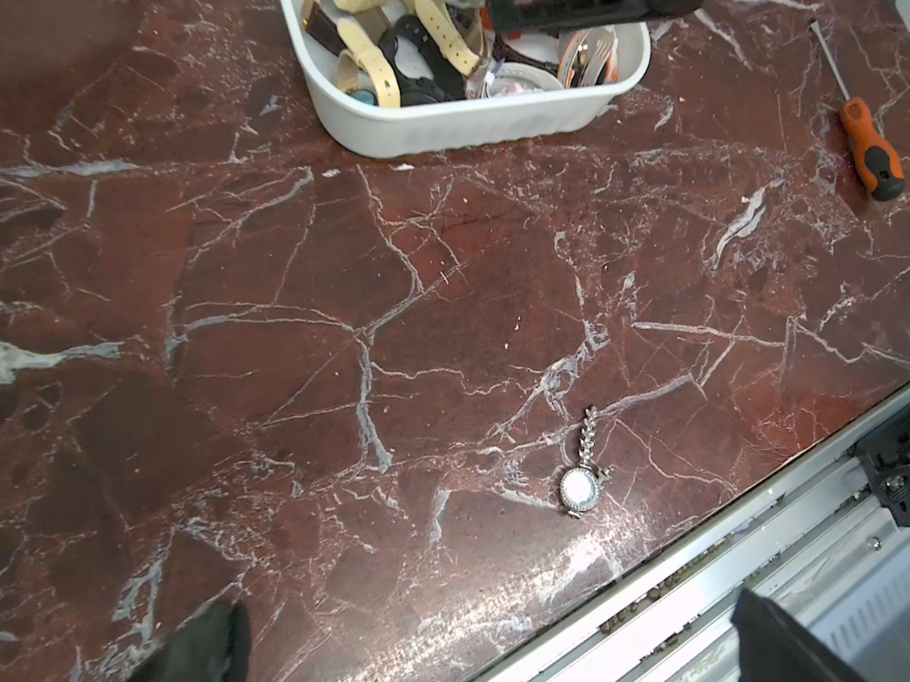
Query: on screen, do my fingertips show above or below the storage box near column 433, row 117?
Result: below
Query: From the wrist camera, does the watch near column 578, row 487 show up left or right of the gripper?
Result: right
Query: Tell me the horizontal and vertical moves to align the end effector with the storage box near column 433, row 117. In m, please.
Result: left: 0.033, then up: 0.059
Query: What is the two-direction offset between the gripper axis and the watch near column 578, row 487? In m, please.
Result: right: 0.058, then down: 0.147
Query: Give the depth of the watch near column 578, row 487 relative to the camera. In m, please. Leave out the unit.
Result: 0.333
